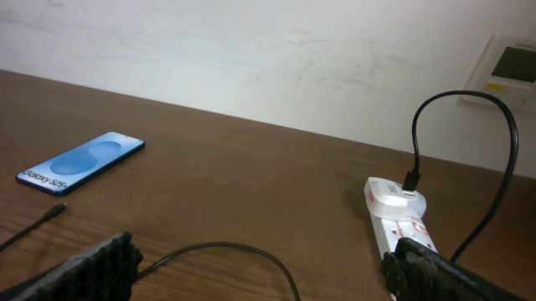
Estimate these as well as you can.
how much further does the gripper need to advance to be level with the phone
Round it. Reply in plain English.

Something like 25 cm.

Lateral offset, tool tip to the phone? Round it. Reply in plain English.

That's 27 cm left.

